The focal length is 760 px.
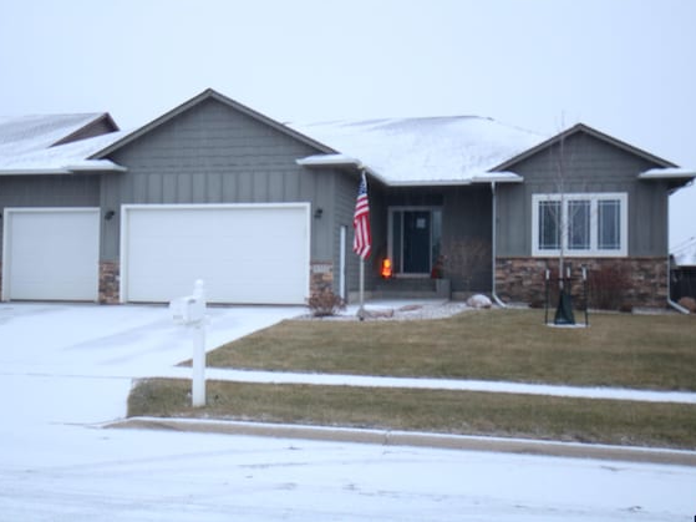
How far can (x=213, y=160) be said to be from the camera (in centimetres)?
1821

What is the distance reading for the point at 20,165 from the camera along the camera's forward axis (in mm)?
19817

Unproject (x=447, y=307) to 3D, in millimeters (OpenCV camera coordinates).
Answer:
(2428, 1124, 18614)

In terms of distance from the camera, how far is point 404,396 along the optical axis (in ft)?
27.9

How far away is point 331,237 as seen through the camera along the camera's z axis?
17.5m

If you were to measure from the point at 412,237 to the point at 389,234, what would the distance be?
2.32 feet

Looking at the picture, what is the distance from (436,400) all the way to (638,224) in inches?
494

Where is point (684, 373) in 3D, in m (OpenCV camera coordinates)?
(4.38, 1.46, 10.01)

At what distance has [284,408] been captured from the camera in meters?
7.92

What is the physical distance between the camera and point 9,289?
64.9 feet

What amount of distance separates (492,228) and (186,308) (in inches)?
575

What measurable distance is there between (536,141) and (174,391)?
19.1 meters

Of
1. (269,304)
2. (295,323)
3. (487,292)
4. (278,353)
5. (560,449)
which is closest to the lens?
(560,449)

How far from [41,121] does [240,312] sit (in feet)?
53.7

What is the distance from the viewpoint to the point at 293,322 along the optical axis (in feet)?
47.5

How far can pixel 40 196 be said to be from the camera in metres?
19.6

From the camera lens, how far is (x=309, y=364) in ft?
34.4

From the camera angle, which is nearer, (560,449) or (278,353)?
(560,449)

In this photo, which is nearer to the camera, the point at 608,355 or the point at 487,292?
the point at 608,355

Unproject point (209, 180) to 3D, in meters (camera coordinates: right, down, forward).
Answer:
(-3.32, -1.94, 18.20)

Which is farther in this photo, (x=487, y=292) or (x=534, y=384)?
(x=487, y=292)

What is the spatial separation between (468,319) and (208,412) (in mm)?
8302

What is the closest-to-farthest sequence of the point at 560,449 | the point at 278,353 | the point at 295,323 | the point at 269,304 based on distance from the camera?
the point at 560,449 → the point at 278,353 → the point at 295,323 → the point at 269,304
